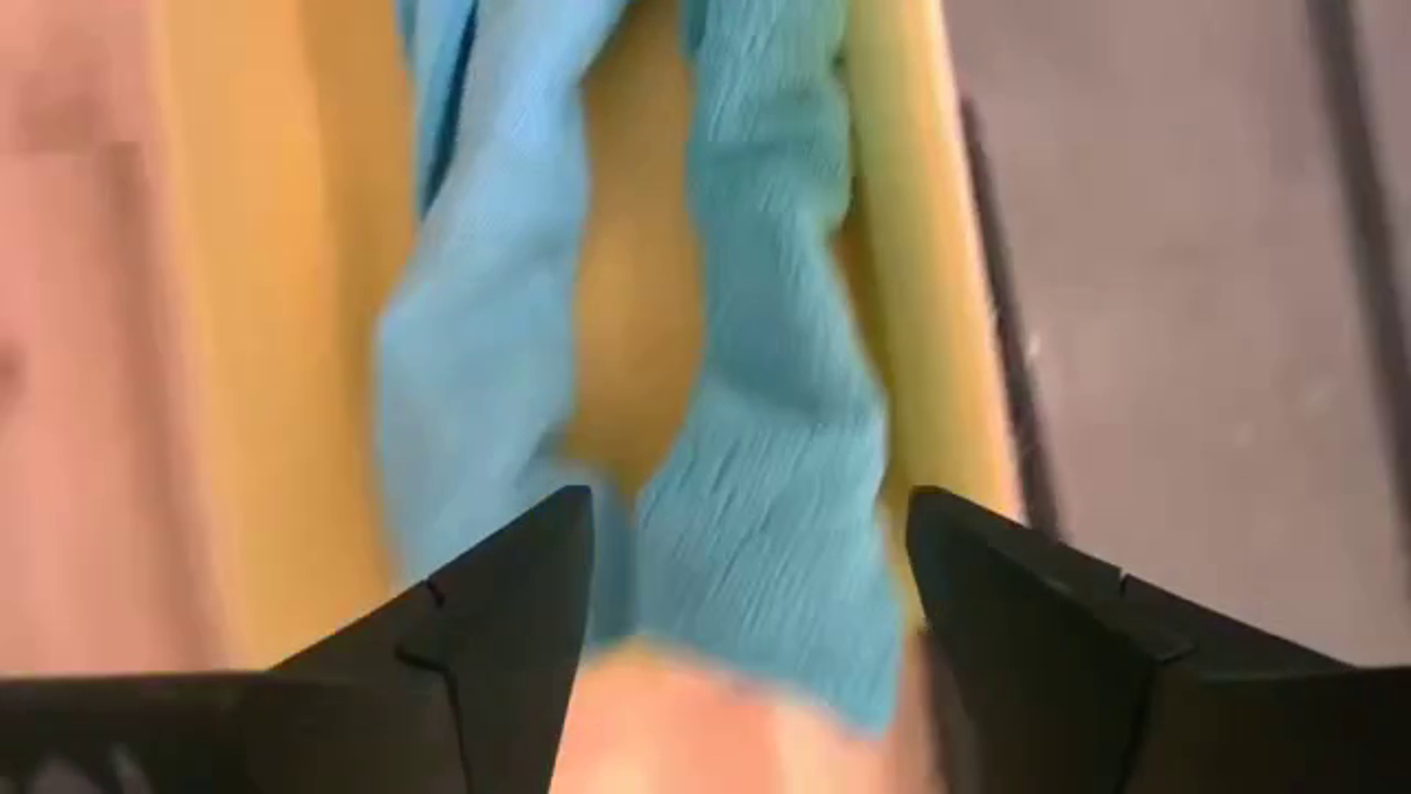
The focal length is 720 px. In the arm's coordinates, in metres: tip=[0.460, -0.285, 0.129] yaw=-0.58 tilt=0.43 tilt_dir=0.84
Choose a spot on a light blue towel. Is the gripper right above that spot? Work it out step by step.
Light blue towel: at (746, 576)
Spot straight below the gripper: (736, 492)
Gap right in the picture ≈ 0.002 m
Gap up in the picture ≈ -0.017 m
Picture right, in the arm's axes = (cos(yaw), sin(yaw)) = (cos(-0.58), sin(-0.58)) = (0.836, -0.548)
Picture up, in the arm's axes = (-sin(yaw), cos(yaw)) = (0.548, 0.836)
Move = gap right * picture right + gap up * picture up = 0.002 * (0.836, -0.548) + (-0.017) * (0.548, 0.836) = (-0.008, -0.015) m
Target = tip + move = (0.460, -0.285) + (-0.008, -0.015) = (0.452, -0.300) m
Distance to move = sqrt((-0.008)^2 + (-0.015)^2) = 0.017 m
Lined up (within 0.02 m)? 0.017 < 0.02, so yes
